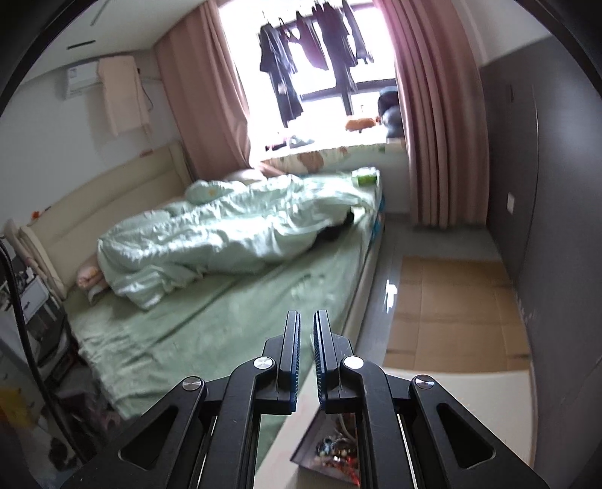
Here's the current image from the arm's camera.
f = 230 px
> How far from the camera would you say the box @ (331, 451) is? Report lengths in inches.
9.4 in
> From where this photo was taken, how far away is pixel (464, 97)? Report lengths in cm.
89.0 cm
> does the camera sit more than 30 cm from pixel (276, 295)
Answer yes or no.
yes
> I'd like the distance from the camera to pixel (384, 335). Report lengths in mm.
927 mm
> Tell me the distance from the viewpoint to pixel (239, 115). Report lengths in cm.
155.1 cm
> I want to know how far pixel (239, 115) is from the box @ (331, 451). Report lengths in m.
2.011 m
